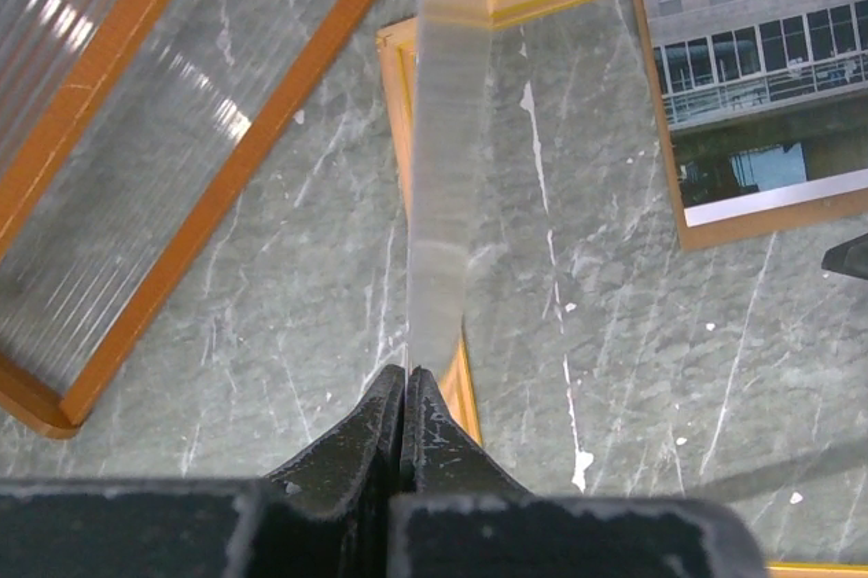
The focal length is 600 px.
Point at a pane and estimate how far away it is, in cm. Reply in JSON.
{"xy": [724, 41], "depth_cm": 44.5}
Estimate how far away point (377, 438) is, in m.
0.10
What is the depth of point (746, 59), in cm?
44.5
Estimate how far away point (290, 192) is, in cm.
46.7
